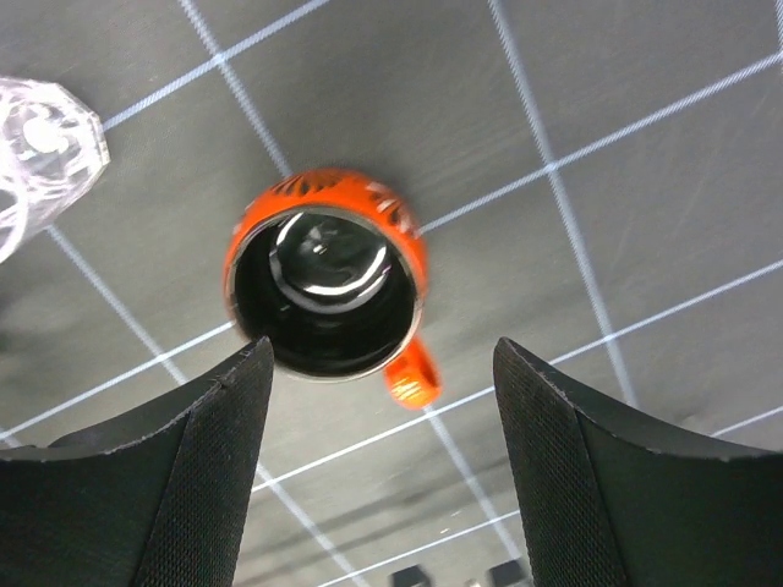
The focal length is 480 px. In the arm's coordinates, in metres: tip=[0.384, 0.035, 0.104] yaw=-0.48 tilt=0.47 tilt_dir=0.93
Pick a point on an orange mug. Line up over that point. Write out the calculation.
Orange mug: pixel (324, 269)
Going straight down, the gripper lands at: (368, 262)
Error right in the picture: about -0.021 m
Error up in the picture: about -0.003 m
Picture right, in the arm's axes = (cos(yaw), sin(yaw)) = (cos(-0.48), sin(-0.48)) = (0.887, -0.462)
Picture up, in the arm's axes = (-sin(yaw), cos(yaw)) = (0.462, 0.887)
Move = error right * picture right + error up * picture up = -0.021 * (0.887, -0.462) + (-0.003) * (0.462, 0.887) = (-0.020, 0.007) m
Goal = tip + move = (0.384, 0.035) + (-0.020, 0.007) = (0.364, 0.042) m
Length of the move = sqrt((-0.020)^2 + 0.007^2) = 0.021 m
Lined up already (within 0.02 m)? 0.021 >= 0.02, so no
